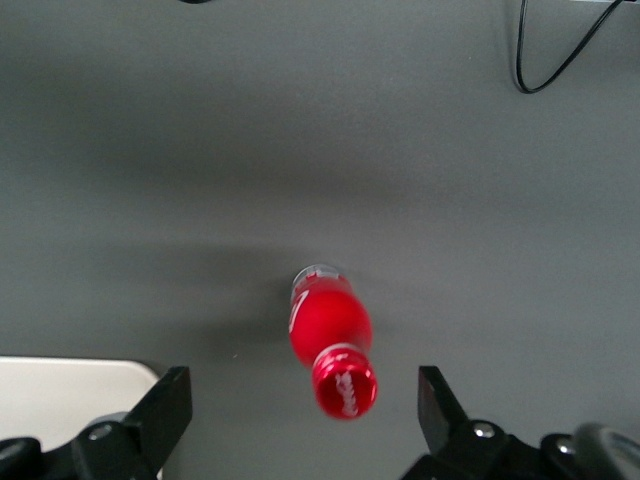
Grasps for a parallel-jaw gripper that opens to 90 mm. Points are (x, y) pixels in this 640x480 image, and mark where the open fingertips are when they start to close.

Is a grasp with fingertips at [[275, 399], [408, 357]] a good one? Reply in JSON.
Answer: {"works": true}

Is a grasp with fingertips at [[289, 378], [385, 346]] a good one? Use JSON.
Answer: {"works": true}

